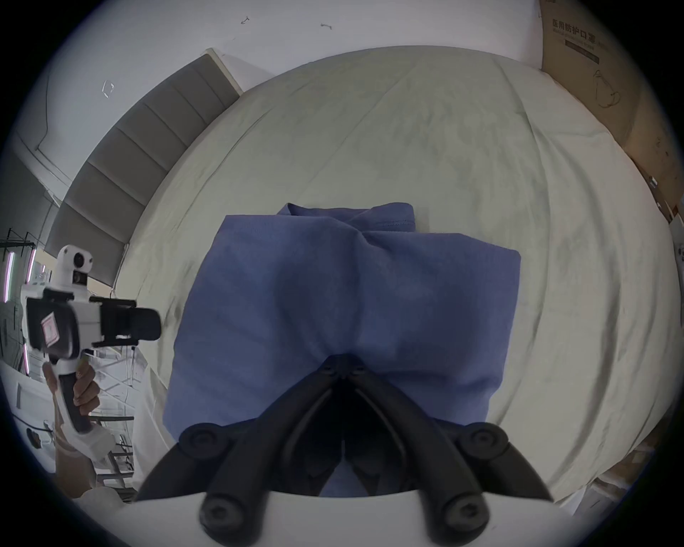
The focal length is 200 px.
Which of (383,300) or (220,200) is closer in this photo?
(383,300)

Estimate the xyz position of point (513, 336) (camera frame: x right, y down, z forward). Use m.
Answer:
(0.105, 0.039, 0.091)

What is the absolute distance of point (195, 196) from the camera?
28.4 cm

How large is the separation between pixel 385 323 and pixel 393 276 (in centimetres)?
2.5

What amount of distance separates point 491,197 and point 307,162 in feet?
0.61

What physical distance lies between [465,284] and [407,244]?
39 mm

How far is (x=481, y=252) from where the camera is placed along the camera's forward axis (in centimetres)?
9.6

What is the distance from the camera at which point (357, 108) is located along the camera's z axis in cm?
22.8

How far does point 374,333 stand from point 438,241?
6.2cm

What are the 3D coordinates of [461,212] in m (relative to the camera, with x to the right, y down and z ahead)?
(0.089, -0.046, 0.129)

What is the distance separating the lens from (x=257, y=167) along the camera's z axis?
0.782 feet

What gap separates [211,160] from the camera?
33.1 centimetres

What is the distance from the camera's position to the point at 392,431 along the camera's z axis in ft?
0.17

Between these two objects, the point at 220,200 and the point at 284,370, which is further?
the point at 220,200

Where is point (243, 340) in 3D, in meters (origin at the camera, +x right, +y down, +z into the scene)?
(-0.064, 0.043, 0.118)

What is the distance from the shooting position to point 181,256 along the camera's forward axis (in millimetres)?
225

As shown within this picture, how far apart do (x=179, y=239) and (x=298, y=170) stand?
0.22 metres

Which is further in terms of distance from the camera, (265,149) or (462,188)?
(265,149)

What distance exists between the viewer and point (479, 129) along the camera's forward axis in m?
0.15

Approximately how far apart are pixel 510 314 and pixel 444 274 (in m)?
0.04

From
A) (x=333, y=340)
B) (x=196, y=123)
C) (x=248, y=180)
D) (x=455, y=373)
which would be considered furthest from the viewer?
(x=196, y=123)

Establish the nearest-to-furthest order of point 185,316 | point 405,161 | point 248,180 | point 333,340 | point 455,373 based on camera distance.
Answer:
point 455,373 < point 333,340 < point 185,316 < point 405,161 < point 248,180

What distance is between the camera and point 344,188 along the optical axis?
0.17 meters
